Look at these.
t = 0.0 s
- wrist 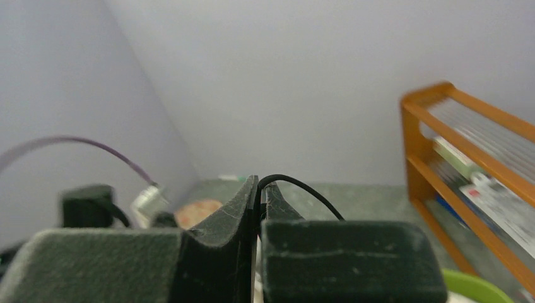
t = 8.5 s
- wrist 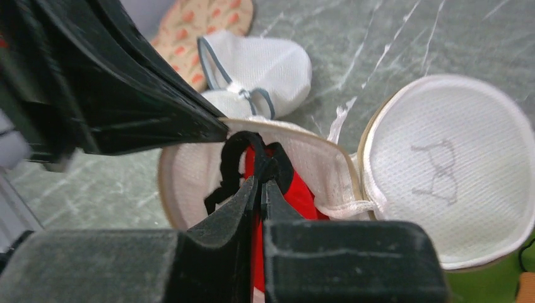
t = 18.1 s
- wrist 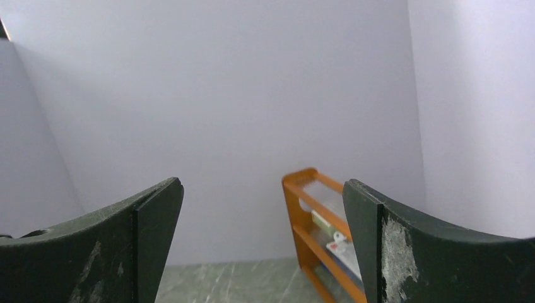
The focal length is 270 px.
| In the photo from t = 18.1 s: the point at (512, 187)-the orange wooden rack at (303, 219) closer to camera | The point at (512, 187). |
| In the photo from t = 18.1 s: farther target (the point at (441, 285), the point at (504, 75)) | The point at (504, 75). |
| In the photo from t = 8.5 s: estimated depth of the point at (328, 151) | 20.9 centimetres. |
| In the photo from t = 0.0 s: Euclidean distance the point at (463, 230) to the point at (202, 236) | 70.3 centimetres. |
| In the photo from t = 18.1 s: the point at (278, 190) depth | 86.0 centimetres. |
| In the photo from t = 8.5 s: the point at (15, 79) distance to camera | 11.3 centimetres. |
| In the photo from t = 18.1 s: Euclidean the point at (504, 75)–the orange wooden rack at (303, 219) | 56.2 centimetres. |
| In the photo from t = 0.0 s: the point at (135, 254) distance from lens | 3.2 centimetres. |
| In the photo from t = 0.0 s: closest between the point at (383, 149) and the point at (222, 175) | The point at (383, 149). |
